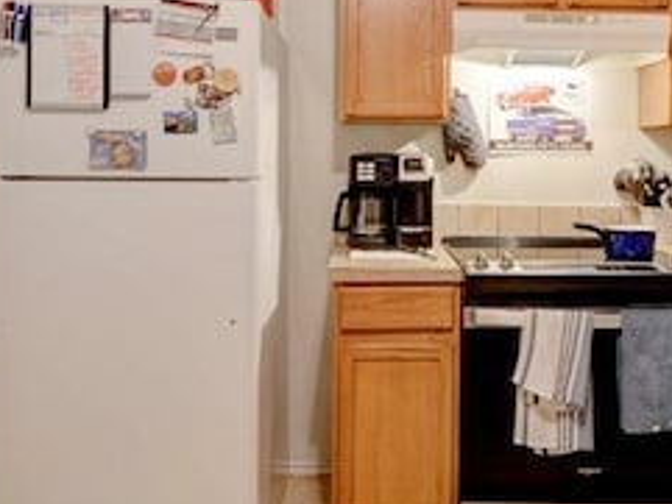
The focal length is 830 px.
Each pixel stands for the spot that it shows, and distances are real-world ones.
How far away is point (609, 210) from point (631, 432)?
3.24 feet

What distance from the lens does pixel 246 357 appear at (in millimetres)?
2404

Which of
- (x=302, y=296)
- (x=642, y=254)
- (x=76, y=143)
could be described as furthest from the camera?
(x=302, y=296)

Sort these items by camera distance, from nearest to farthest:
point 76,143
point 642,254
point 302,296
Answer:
point 76,143 < point 642,254 < point 302,296

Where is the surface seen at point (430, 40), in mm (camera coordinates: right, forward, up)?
(337, 2850, 750)

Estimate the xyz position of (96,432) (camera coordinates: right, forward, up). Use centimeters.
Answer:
(-67, 241, -50)

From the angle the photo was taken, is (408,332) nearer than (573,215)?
Yes

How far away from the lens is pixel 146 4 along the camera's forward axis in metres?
2.24

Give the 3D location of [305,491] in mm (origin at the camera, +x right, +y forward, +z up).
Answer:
(-108, 3232, -890)

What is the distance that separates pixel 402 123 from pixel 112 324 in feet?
4.52

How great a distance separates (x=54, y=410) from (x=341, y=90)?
138 centimetres

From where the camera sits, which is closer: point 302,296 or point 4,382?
point 4,382

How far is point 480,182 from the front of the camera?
3206 mm

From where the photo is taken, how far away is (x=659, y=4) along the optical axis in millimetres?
2804

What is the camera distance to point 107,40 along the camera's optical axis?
2.25 metres

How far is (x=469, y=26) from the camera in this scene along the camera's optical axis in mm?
2756

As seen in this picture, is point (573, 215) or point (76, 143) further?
point (573, 215)

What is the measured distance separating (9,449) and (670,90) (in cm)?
243

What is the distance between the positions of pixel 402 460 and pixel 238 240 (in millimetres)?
883

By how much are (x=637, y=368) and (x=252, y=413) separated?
1.15 metres

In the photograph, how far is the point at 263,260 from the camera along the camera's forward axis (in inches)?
99.7

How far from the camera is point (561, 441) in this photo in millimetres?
2530

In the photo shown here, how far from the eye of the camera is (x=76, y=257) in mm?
2349
